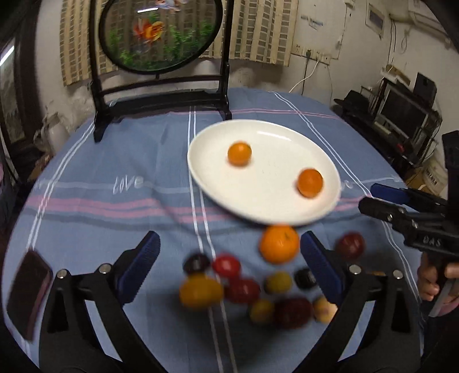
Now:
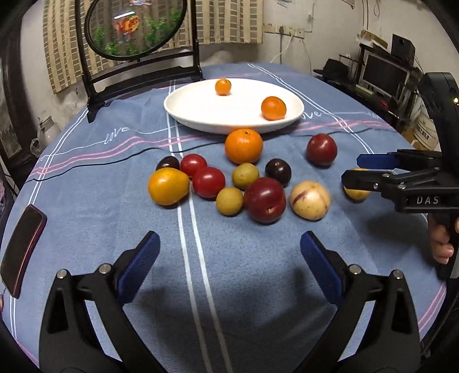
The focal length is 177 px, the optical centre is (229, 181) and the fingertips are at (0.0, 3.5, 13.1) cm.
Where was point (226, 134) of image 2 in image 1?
[261, 225]
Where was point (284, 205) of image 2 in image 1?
[309, 319]
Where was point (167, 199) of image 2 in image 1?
[200, 308]
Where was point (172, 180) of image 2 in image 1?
[209, 296]
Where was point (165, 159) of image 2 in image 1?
[195, 256]
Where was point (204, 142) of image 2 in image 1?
[234, 224]
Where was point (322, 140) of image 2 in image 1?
[353, 240]
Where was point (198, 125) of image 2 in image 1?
[230, 207]
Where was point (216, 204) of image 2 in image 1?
[248, 314]
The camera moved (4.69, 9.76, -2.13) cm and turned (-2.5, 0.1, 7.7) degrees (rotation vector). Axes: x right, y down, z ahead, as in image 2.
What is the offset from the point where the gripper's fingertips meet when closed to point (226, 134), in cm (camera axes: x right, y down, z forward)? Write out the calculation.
Match in image 1: (261, 225)
Lens distortion: small
With the camera's turn undone = (261, 225) rotated by (2.5, -0.1, -7.7) degrees = (265, 212)
Parallax in y = 212 - 134 = 78 px
Pixels from centre = 212 - 181 = 31 px
Depth = (focal length · move down - pixels from centre · move ahead) / parallax = (177 · 9.76 - 31 · (-2.13)) / 78 = (1727.52 - (-66.03)) / 78 = 1793.55 / 78 = 23.0 cm
Right of the camera ≈ -0.4 cm
Down from the camera ≈ -6.4 cm
From the fingertips = (right, down, depth) - fingertips = (-0.4, -6.4, 23.0) - (0.0, 3.5, 13.1) = (-0.4, -9.9, 9.9) cm
Would closing now pinch that exact spot? no
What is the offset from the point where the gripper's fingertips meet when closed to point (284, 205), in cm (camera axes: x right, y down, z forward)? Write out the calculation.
Match in image 1: (309, 319)
Lens distortion: too large to triangulate
Depth ≈ 14.7 cm
Right of the camera ≈ 4.8 cm
Down from the camera ≈ 2.1 cm
From the fingertips = (right, down, depth) - fingertips = (4.8, 2.1, 14.7) - (0.0, 3.5, 13.1) = (4.8, -1.4, 1.6) cm
Would closing now pinch that exact spot? no
